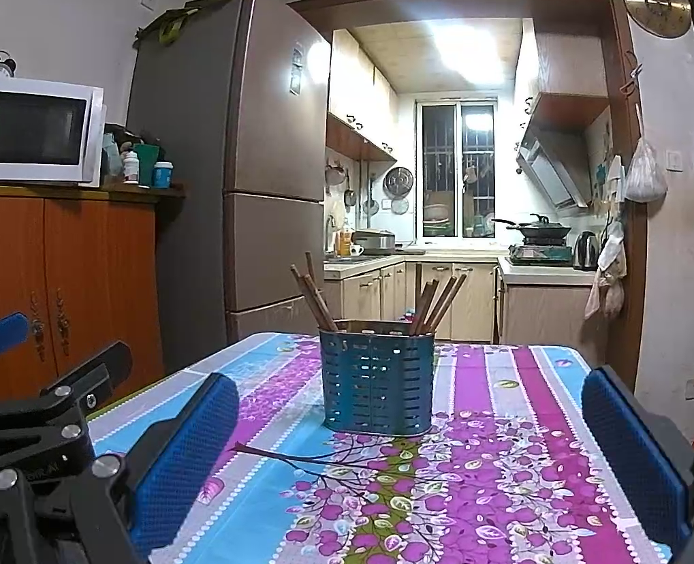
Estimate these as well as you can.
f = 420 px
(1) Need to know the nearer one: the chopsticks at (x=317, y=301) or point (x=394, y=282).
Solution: The chopsticks at (x=317, y=301)
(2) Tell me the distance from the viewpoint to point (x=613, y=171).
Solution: Approximately 4.8 feet
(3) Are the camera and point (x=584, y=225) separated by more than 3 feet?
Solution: Yes
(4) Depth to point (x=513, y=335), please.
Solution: Approximately 6.0 feet
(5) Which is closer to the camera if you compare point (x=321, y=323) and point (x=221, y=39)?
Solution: Point (x=321, y=323)
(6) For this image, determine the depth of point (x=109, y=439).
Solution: Approximately 1.6 feet
